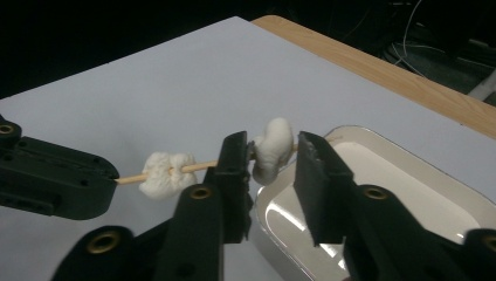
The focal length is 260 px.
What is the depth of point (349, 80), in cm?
34.3
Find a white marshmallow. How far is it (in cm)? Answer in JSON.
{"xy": [164, 184], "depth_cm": 10.6}
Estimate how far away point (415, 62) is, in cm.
151.3
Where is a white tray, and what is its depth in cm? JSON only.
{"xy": [452, 210], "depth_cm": 21.1}
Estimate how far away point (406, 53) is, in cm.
155.7
